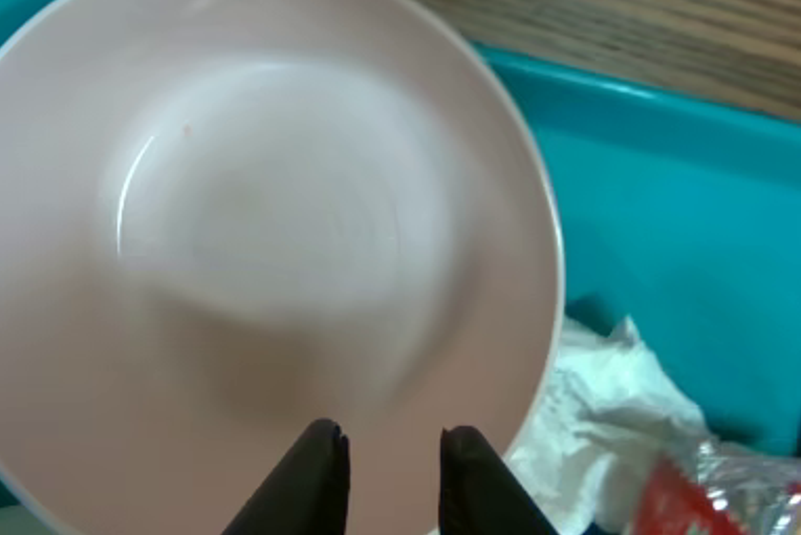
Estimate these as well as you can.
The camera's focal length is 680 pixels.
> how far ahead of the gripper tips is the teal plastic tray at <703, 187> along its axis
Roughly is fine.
About 9 centimeters.
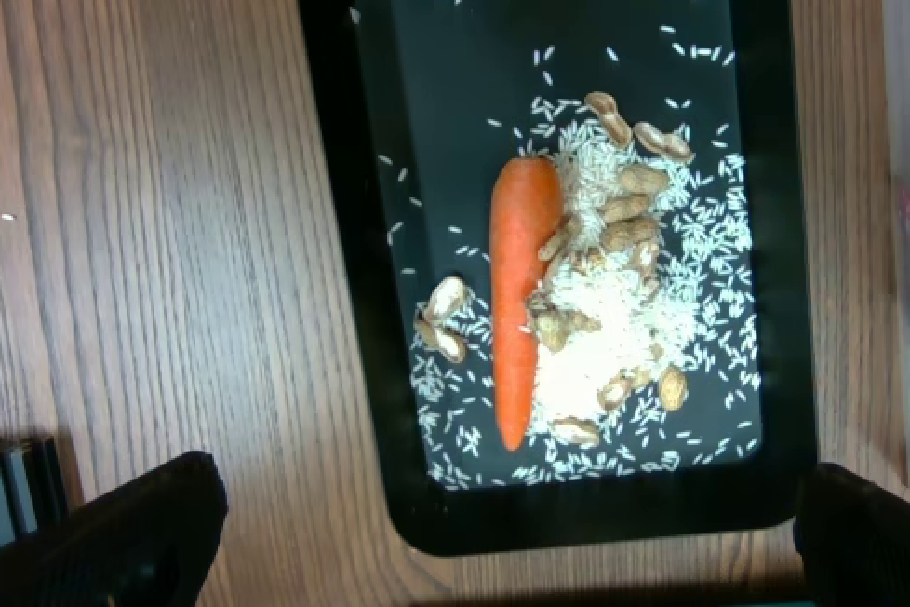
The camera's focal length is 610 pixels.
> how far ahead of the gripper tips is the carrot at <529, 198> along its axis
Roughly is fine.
About 17 centimeters.
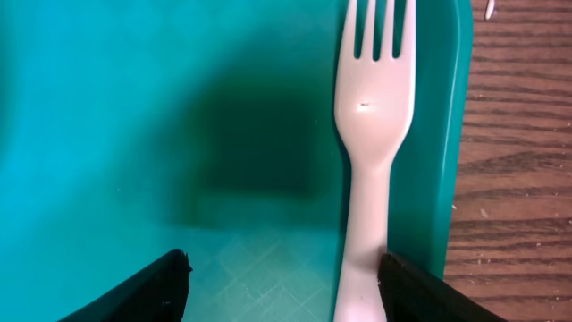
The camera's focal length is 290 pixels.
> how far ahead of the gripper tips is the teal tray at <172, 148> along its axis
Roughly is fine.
About 3 centimeters.
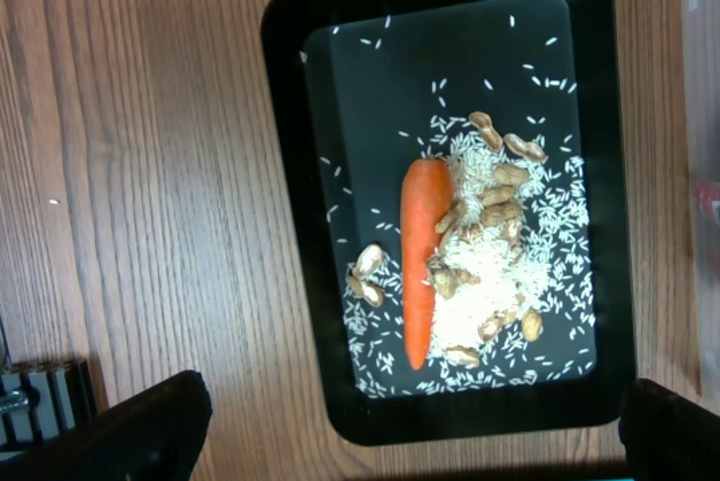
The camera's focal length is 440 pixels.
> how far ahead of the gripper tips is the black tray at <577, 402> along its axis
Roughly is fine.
About 15 centimeters.
